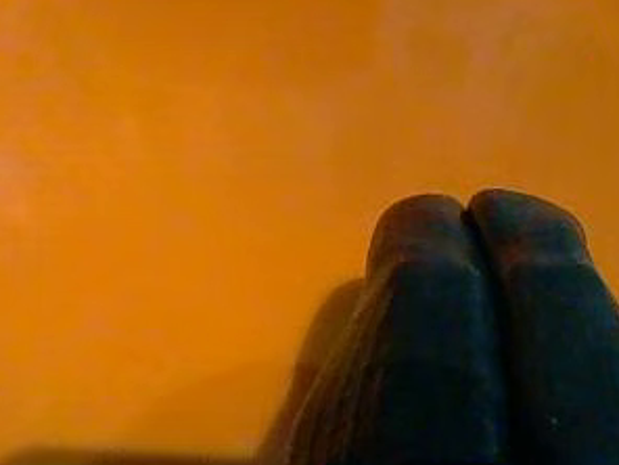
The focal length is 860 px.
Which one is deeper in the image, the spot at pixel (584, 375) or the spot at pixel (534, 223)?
The spot at pixel (534, 223).
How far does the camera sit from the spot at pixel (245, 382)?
About 4.2 in.
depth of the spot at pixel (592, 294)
About 2.8 in.
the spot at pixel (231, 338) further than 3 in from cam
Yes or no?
Yes.
